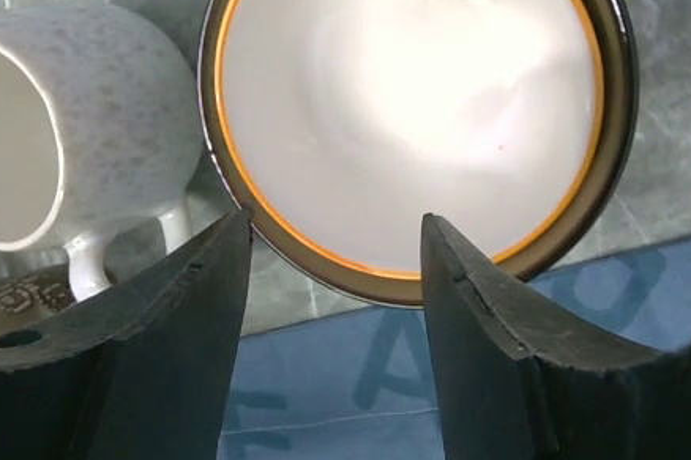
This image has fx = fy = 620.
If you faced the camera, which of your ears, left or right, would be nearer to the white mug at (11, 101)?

right

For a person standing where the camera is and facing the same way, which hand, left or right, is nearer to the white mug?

left

